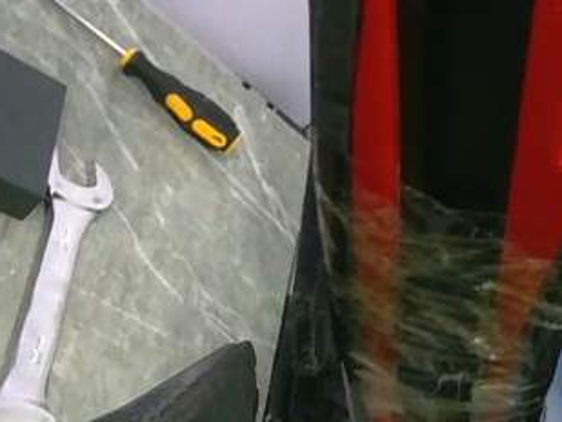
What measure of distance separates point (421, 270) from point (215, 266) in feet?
1.586

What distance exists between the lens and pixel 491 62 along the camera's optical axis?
0.244ft

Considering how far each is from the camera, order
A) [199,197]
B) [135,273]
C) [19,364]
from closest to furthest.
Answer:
[19,364]
[135,273]
[199,197]

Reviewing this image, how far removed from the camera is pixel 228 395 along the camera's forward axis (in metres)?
0.131

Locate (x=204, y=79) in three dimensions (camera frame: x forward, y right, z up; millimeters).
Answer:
(708, -61, 112)

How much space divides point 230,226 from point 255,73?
0.241 m

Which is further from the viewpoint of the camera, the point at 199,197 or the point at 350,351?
the point at 199,197

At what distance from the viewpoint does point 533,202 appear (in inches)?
3.23

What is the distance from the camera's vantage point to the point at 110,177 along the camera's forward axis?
0.556 meters

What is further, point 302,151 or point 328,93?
point 302,151

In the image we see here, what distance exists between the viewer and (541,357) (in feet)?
0.323

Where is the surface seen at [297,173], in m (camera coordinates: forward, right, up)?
(0.720, 0.018, 0.033)

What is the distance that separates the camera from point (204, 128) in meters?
0.632

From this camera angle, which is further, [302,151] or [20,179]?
[302,151]

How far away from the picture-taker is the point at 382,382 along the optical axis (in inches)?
4.39

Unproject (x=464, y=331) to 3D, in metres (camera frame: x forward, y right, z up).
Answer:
(0.098, 0.024, -0.015)

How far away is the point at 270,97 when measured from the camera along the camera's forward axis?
2.674ft

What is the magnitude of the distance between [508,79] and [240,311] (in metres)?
0.496

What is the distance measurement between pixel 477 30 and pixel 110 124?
21.02 inches

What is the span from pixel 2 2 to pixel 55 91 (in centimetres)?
9.9

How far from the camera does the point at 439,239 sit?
0.298 feet

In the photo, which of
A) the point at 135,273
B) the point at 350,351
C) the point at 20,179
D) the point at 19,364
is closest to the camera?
the point at 350,351

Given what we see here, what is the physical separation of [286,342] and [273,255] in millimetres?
83
